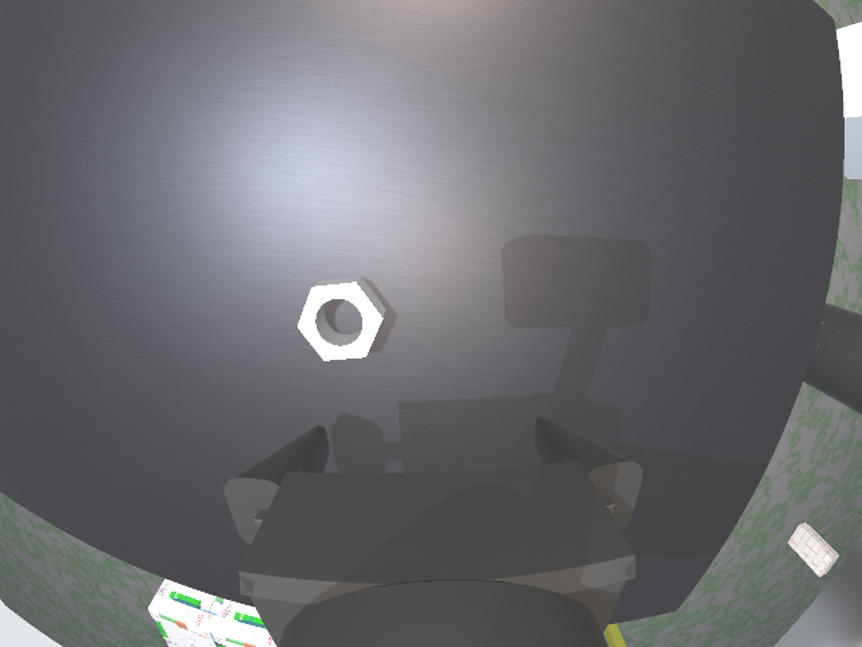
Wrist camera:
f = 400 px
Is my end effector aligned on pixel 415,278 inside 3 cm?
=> no
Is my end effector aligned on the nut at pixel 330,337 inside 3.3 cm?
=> no
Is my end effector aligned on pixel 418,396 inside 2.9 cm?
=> yes
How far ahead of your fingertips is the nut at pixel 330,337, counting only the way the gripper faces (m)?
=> 0.011 m
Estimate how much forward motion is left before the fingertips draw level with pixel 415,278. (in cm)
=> 2.2 cm
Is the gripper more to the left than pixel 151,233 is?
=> no
